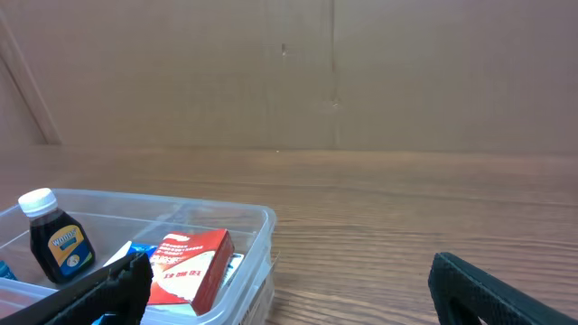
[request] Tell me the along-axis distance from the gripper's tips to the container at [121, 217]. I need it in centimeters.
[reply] Approx. 22.5 cm.
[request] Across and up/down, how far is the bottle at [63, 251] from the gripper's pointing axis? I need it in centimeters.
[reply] To center the bottle at [63, 251] on the tool axis, the gripper moves 26.7 cm to the left and 17.0 cm down.
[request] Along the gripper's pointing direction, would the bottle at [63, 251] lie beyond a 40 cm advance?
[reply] No
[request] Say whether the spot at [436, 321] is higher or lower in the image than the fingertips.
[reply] In the image, the spot at [436, 321] appears lower than the fingertips.
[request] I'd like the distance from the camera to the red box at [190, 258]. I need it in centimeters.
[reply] Roughly 26.9 cm.
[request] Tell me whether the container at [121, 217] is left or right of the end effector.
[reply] Easy: left.
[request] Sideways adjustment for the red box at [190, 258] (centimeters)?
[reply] Should be 8.9 cm to the left.
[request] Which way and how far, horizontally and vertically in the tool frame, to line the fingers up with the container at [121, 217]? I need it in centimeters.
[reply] Move 20.5 cm to the left and 14.1 cm down.
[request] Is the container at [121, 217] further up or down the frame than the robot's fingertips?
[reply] The container at [121, 217] is further up in the frame.
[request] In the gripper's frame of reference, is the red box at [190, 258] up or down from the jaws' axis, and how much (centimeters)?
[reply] For the arm to point straight at the red box at [190, 258], its up/down shift in the gripper frame is 12.2 cm down.
